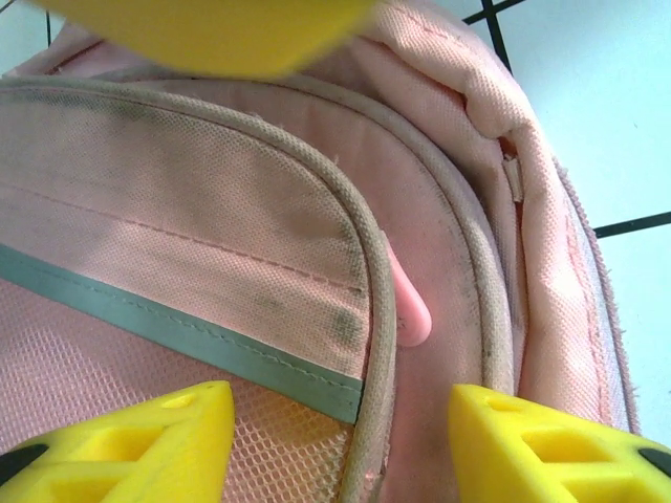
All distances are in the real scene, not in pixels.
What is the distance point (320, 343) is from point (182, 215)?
0.167 feet

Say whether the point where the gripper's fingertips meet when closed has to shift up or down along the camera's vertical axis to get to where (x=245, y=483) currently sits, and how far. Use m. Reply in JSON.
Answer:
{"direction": "down", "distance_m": 0.020}

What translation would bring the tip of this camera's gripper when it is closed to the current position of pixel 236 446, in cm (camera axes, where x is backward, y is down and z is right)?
(-0.5, 1.2, -2.5)

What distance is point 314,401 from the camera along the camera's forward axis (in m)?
0.09

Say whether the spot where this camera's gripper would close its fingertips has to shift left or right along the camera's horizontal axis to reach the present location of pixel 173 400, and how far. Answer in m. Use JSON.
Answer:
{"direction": "left", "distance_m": 0.032}

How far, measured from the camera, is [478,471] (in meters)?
0.08

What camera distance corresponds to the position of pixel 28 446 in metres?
0.06

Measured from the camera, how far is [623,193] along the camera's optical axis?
0.475 feet

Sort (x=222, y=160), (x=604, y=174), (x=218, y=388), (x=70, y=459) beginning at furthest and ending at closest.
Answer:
(x=604, y=174)
(x=222, y=160)
(x=218, y=388)
(x=70, y=459)

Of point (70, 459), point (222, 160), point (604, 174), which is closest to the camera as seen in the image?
point (70, 459)

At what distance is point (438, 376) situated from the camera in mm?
102

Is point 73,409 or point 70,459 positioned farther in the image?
point 73,409

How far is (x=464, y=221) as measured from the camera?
10.1 centimetres

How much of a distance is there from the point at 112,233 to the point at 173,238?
0.02 metres

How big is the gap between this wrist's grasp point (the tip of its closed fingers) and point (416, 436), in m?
0.03

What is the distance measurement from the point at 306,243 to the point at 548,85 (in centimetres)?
12.4

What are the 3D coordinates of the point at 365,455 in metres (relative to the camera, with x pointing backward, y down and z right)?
(-0.090, 0.044, 0.007)

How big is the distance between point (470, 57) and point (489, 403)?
3.02 inches

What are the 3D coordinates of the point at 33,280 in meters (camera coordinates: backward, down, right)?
(-0.123, 0.008, -0.090)

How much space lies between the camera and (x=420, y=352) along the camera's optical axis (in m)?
0.10

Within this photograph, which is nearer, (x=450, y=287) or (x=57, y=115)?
(x=450, y=287)

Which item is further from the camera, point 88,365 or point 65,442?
point 88,365

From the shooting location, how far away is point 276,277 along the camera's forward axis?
0.327 ft

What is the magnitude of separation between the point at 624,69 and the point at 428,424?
143 millimetres

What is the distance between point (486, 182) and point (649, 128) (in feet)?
0.28

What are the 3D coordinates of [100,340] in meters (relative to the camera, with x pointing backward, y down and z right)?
(-0.114, 0.024, -0.065)

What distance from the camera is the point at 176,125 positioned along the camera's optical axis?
110 mm
